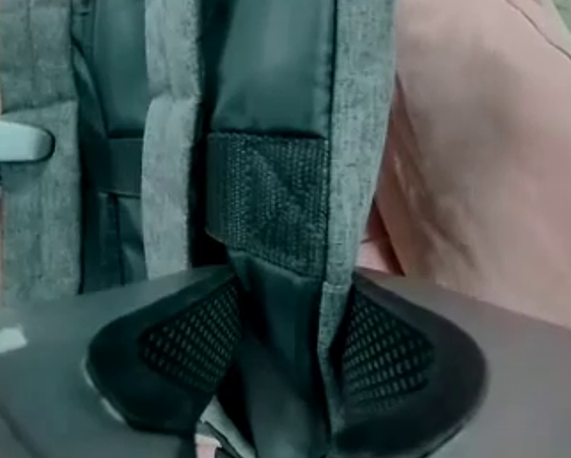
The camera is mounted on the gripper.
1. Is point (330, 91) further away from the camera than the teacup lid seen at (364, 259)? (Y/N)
Not visible.
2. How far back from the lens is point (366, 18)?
~5.8 centimetres.
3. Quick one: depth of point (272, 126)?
~8.6 centimetres.
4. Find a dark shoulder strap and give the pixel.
(268, 212)
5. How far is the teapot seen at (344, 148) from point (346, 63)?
Not found.
